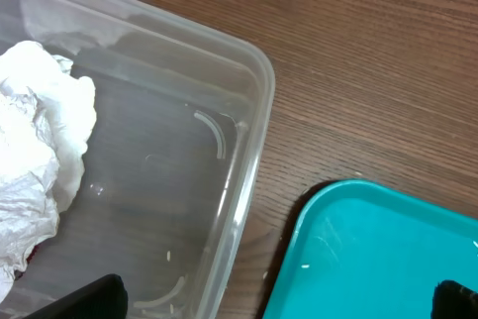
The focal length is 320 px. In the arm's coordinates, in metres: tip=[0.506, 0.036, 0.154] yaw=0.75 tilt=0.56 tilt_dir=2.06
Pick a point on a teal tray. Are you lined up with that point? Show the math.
Teal tray: pixel (380, 244)
Where the gripper would land: (247, 239)
Offset right in the image ≈ 0.108 m
Offset up in the image ≈ -0.004 m
Image right, in the arm's axes = (cos(yaw), sin(yaw)) = (cos(0.75), sin(0.75)) = (0.732, 0.682)
Image up, in the arm's axes = (-sin(yaw), cos(yaw)) = (-0.682, 0.732)
Move = offset right * image right + offset up * image up = 0.108 * (0.732, 0.682) + (-0.004) * (-0.682, 0.732) = (0.082, 0.071) m
New position = tip + move = (0.506, 0.036) + (0.082, 0.071) = (0.588, 0.107) m
Distance to move = sqrt(0.082^2 + 0.071^2) = 0.108 m
Lined up (within 0.02 m)? 0.108 >= 0.02, so no
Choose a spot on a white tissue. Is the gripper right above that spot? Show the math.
White tissue: pixel (28, 104)
Where the gripper would land: (247, 239)
Offset right in the image ≈ -0.131 m
Offset up in the image ≈ 0.082 m
Image right, in the arm's axes = (cos(yaw), sin(yaw)) = (cos(0.75), sin(0.75)) = (0.732, 0.682)
Image up, in the arm's axes = (-sin(yaw), cos(yaw)) = (-0.682, 0.732)
Move = offset right * image right + offset up * image up = -0.131 * (0.732, 0.682) + 0.082 * (-0.682, 0.732) = (-0.152, -0.029) m
New position = tip + move = (0.506, 0.036) + (-0.152, -0.029) = (0.354, 0.007) m
Distance to move = sqrt((-0.152)^2 + (-0.029)^2) = 0.155 m
Lined up (within 0.02 m)? 0.155 >= 0.02, so no
